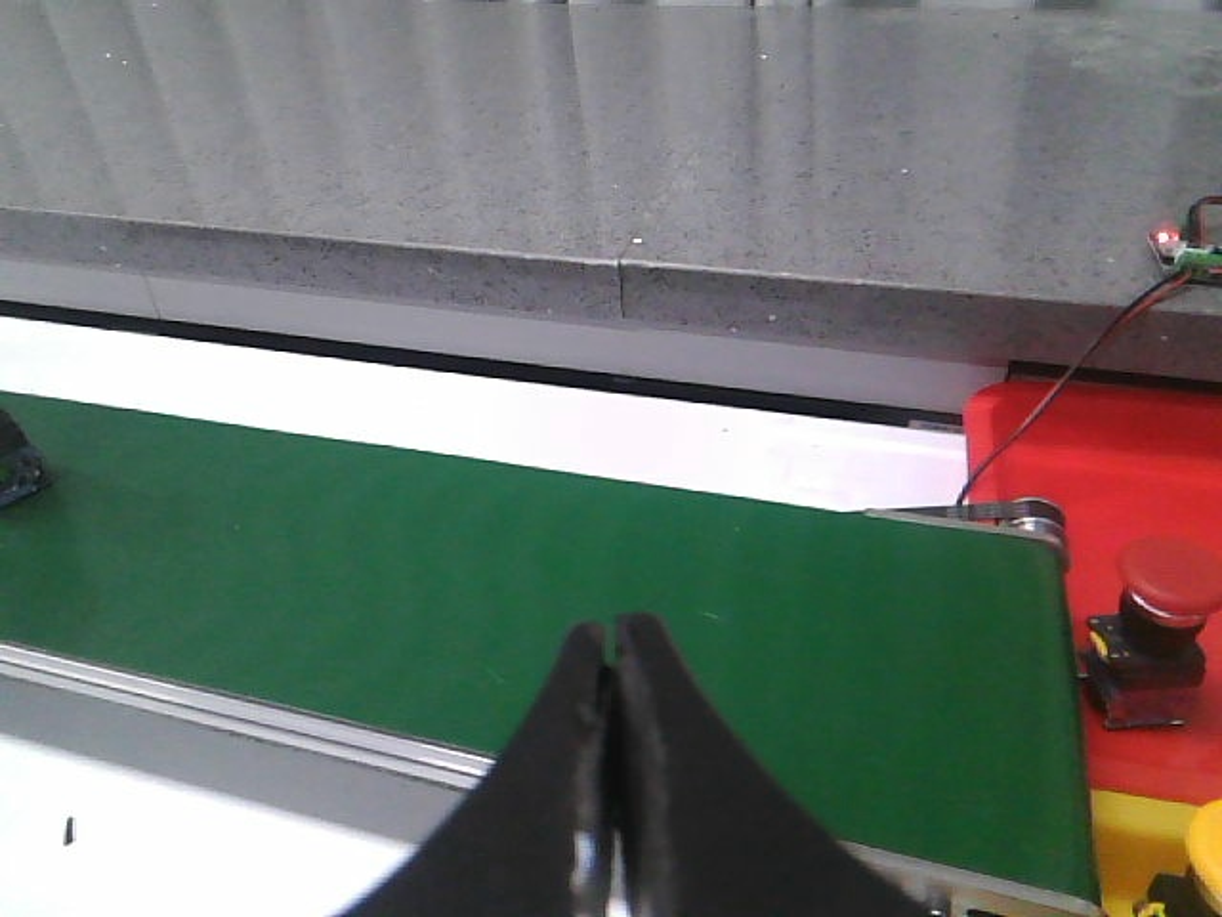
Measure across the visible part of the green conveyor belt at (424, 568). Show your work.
Actual size ≈ 44.4 cm
Endpoints: (55, 480), (1077, 724)
Size in the image = √((1077 − 55)² + (724 − 480)²) = 1051 px
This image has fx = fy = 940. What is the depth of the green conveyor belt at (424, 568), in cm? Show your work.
Depth = focal length × actual size / size in the image = 940 × 44.4 / 1051 = 39.7 cm
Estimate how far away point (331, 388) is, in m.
0.629
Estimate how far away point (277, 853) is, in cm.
36.5
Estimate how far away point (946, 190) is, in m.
0.596
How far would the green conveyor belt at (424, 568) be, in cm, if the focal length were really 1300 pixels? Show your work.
Depth = focal length × actual size / size in the image = 1300 × 44.4 / 1051 = 54.9 cm
